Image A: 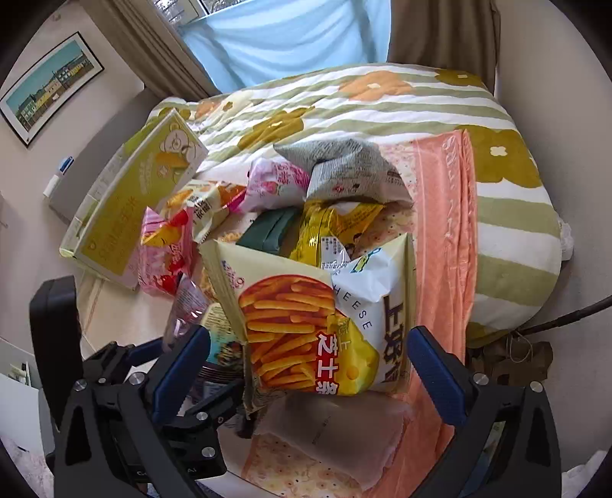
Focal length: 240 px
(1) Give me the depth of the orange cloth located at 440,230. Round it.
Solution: Estimated at 19 cm.
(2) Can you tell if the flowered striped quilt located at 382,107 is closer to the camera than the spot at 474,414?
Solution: nope
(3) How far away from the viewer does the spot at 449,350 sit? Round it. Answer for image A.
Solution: I'd say 10 cm.
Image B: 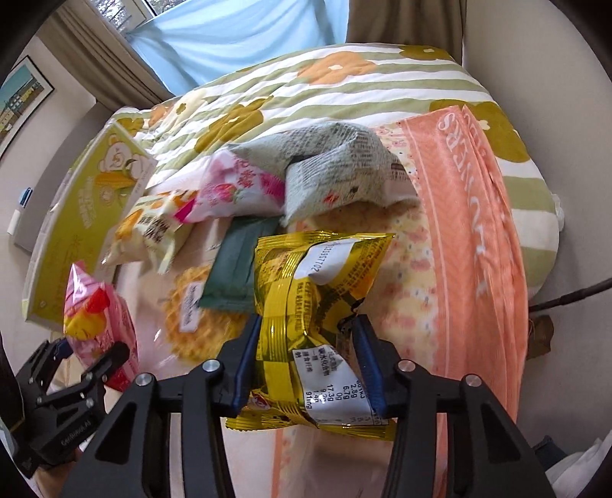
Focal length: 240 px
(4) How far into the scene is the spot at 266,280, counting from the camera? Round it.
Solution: Looks like 11 cm.
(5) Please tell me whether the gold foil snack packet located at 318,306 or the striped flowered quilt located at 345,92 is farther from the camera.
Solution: The striped flowered quilt sits farther back.
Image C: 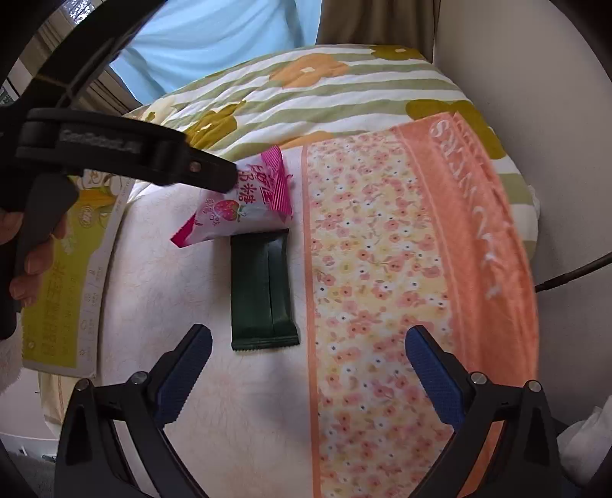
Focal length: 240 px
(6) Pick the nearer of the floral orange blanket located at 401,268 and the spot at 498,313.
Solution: That would be the spot at 498,313.
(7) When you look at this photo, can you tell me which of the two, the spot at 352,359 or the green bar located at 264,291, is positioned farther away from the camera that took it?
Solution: The green bar located at 264,291 is the more distant one.
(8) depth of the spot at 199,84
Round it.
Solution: Around 70 cm.
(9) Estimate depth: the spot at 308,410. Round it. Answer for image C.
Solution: I'd say 14 cm.
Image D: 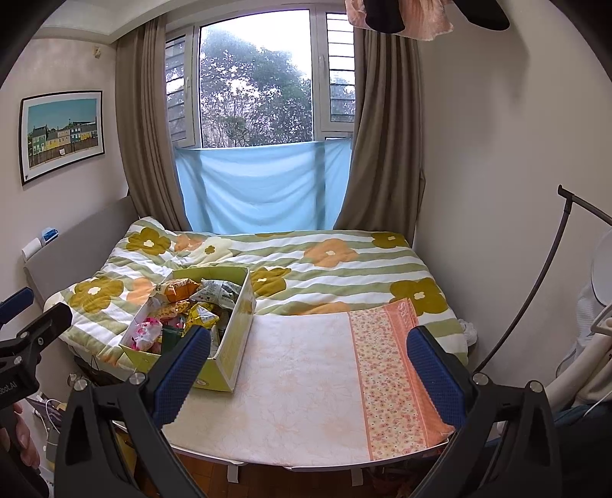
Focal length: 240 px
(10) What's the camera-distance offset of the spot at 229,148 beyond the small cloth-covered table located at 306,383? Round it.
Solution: Estimated 101 cm.
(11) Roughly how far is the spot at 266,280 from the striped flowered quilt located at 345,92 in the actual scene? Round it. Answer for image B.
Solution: Around 64 cm.
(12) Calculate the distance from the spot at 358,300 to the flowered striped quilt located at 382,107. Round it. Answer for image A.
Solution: Around 70 cm.
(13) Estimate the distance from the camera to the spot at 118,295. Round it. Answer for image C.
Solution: Estimated at 20 cm.
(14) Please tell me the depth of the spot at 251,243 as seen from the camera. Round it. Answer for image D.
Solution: Depth: 131 cm.
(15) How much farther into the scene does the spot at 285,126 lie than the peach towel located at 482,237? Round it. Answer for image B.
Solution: Just about 39 cm.
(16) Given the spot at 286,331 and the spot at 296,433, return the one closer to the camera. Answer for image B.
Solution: Closer: the spot at 286,331
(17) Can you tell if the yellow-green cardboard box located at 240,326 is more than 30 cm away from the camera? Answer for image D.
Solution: yep
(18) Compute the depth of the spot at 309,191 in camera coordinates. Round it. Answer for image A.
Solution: Roughly 17 cm.
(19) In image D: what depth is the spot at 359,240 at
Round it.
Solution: The depth is 131 cm.
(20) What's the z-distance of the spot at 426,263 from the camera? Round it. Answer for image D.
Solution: Around 131 cm.
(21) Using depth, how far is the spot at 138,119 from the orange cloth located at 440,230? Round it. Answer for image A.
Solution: Straight line: 169 cm.
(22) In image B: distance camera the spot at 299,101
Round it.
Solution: That's 55 cm.
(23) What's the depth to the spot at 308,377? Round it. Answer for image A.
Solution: That's 10 cm.
